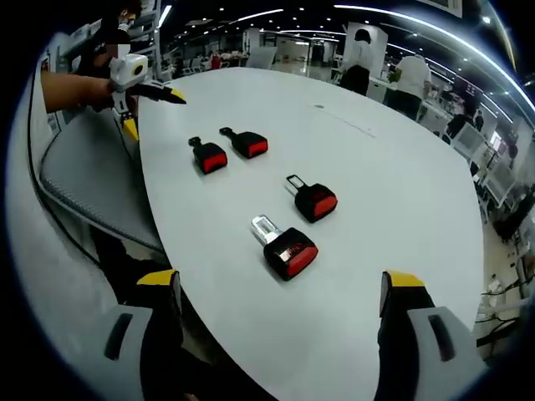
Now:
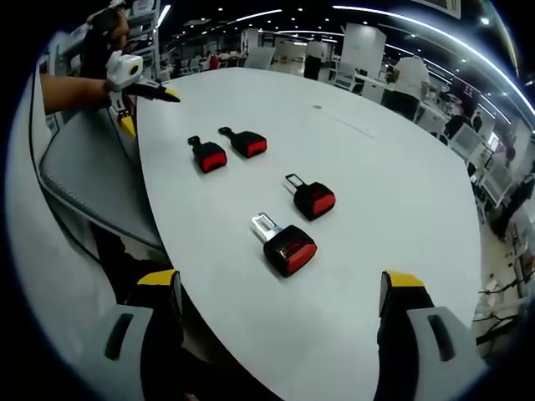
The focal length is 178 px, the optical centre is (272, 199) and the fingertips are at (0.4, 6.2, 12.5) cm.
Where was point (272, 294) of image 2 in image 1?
[271, 298]
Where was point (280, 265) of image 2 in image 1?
[280, 268]
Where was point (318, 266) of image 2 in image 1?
[319, 267]
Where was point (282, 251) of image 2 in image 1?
[283, 254]
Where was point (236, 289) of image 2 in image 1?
[235, 293]
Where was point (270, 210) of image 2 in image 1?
[270, 212]
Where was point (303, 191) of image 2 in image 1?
[304, 193]
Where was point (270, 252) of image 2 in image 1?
[270, 255]
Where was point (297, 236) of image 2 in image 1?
[297, 239]
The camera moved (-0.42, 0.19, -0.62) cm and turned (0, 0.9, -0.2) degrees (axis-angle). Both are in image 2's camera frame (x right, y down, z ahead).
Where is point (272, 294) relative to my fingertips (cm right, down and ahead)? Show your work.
Same point in image 1: (271, 298)
Lens distortion: too large to triangulate
Depth by eye ≈ 18.6 cm
Right of the camera ≈ -0.1 cm
Down from the camera ≈ 11.0 cm
From the fingertips = (right, down, depth) − fingertips = (-0.1, 11.0, 18.6) − (0.4, 6.2, 12.5) = (-0.5, 4.8, 6.1) cm
Between the fingers? no
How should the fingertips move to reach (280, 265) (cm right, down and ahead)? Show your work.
Same point in image 1: (280, 268)
Lens distortion: small
Without the rotation = (280, 268) rotated by (0, -0.9, 0.2) degrees = (277, 268)
Parallax in x = 277 − 280 = -3 px, too small to triangulate
Depth by eye ≈ 19.8 cm
Right of the camera ≈ 0.9 cm
Down from the camera ≈ 7.7 cm
From the fingertips = (right, down, depth) − fingertips = (0.9, 7.7, 19.8) − (0.4, 6.2, 12.5) = (0.5, 1.5, 7.3) cm
Between the fingers? no
